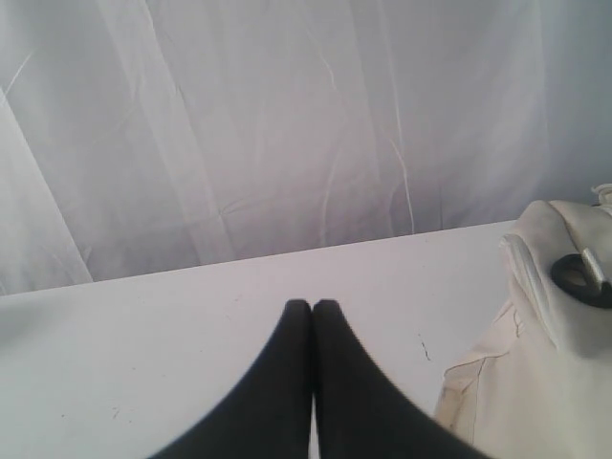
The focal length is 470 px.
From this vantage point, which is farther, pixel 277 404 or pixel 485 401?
pixel 485 401

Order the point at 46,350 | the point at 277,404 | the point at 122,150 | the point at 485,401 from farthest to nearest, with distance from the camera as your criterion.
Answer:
the point at 122,150
the point at 46,350
the point at 485,401
the point at 277,404

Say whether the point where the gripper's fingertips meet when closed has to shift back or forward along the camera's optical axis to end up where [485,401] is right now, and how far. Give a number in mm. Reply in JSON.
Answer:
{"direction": "forward", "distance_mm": 244}

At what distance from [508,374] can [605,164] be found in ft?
1.463

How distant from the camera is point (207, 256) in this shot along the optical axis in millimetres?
757

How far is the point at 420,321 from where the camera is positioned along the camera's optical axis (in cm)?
47.3

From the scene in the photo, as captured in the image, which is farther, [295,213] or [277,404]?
[295,213]

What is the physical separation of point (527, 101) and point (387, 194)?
0.219 meters

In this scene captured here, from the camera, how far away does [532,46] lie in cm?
59.4

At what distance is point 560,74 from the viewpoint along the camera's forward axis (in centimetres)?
61.0

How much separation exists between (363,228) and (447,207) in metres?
0.126

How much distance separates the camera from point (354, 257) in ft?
2.023

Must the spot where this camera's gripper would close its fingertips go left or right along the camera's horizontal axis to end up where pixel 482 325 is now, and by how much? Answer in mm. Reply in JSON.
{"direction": "right", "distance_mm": 169}

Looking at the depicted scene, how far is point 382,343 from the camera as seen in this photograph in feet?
1.481

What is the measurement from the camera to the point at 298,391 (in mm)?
77

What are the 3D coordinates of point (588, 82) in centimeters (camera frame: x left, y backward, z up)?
(-36.8, -61.7, 16.3)

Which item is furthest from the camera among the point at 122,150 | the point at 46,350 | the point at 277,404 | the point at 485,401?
the point at 122,150

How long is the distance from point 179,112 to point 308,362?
1.982 feet

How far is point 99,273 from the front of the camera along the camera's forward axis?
2.549 feet

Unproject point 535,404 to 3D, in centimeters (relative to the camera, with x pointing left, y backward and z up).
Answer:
(-16.2, -33.3, -13.7)

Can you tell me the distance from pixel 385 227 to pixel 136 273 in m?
0.412

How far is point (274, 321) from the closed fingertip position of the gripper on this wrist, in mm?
407

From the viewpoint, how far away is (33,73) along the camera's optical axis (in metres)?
0.632

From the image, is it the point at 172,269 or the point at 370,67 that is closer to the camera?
the point at 370,67

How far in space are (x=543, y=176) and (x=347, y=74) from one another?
31.9cm

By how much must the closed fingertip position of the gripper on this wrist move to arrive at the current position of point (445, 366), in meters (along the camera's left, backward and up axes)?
(-0.120, -0.291, -0.105)

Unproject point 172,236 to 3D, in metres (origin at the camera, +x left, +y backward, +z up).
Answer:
(0.207, -0.742, -0.044)
